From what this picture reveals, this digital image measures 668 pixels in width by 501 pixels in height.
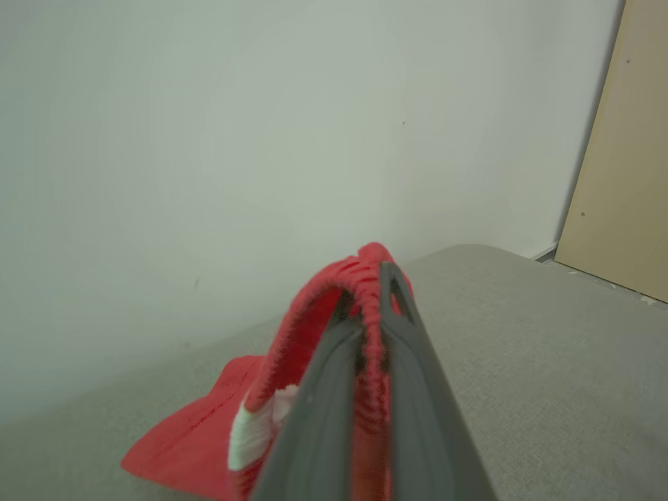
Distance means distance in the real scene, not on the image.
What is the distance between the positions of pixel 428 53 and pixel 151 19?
42.1 cm

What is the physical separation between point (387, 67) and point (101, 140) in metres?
0.399

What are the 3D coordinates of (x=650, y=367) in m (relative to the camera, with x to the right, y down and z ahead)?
(0.341, 0.127, 0.328)

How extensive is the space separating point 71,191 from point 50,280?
9.8cm

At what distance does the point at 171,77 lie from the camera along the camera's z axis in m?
0.370

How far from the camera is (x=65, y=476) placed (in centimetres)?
23.4

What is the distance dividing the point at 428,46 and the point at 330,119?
0.769 ft

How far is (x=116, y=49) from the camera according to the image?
0.337 m

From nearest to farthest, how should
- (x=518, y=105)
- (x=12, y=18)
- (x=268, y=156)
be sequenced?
(x=12, y=18)
(x=268, y=156)
(x=518, y=105)

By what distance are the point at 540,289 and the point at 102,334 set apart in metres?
0.583

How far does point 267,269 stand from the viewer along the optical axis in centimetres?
51.4

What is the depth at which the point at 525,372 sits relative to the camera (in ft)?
1.032

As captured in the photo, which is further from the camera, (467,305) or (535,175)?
(535,175)

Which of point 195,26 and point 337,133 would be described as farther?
point 337,133

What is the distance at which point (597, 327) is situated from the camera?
1.280ft

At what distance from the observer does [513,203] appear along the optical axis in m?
0.870

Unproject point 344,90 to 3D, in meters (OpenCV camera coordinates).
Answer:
(0.014, -0.234, 0.489)

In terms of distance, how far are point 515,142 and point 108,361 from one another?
35.22 inches

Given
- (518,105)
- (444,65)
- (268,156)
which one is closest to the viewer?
(268,156)

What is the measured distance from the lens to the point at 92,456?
0.814ft

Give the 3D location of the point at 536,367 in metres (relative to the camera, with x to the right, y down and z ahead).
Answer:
(0.202, 0.118, 0.320)

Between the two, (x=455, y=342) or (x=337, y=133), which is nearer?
(x=455, y=342)

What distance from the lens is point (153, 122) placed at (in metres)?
0.375
